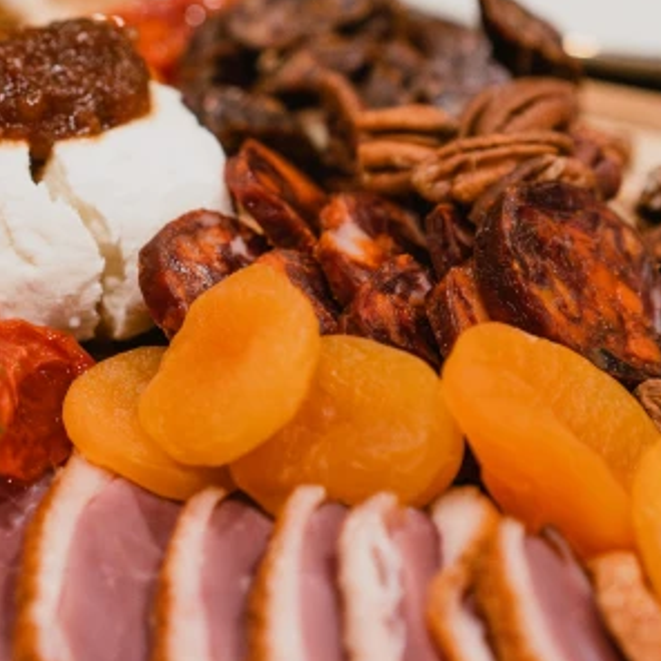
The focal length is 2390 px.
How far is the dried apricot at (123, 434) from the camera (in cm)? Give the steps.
Edge pixels: (106, 358), (178, 501)
Actual size ~ 3.0 cm
Size in pixels = sqrt((178 - 106)**2 + (501 - 358)**2) = 160 px
Depth = focal length * actual size / size in pixels = 2390 * 3.0 / 160 = 44.8 cm
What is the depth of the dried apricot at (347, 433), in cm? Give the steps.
Edge pixels: (232, 464), (462, 464)
Actual size ~ 4.2 cm
Size in pixels = 462 - 232 = 230 px
Depth = focal length * actual size / size in pixels = 2390 * 4.2 / 230 = 43.6 cm
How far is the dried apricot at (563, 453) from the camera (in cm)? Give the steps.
Edge pixels: (441, 379), (631, 483)
Actual size ~ 3.9 cm
Size in pixels = sqrt((631 - 441)**2 + (483 - 379)**2) = 217 px
Depth = focal length * actual size / size in pixels = 2390 * 3.9 / 217 = 43.0 cm
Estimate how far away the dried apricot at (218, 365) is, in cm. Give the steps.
Edge pixels: (287, 274), (179, 463)
Actual size ~ 4.0 cm
Size in pixels = sqrt((287 - 179)**2 + (463 - 274)**2) = 218 px
Depth = focal length * actual size / size in pixels = 2390 * 4.0 / 218 = 43.9 cm
